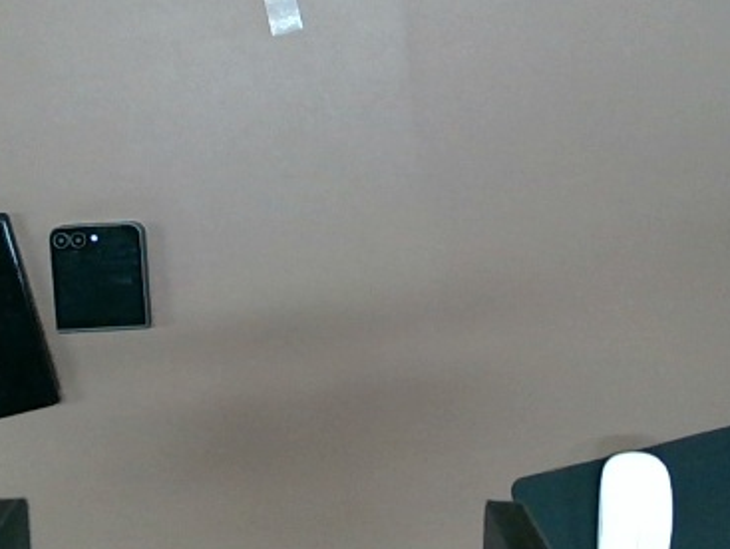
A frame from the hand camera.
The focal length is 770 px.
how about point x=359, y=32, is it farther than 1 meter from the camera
no
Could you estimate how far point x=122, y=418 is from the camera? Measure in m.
0.620 meters
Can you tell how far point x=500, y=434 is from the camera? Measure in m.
0.653 meters
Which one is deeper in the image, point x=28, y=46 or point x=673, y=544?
point x=673, y=544
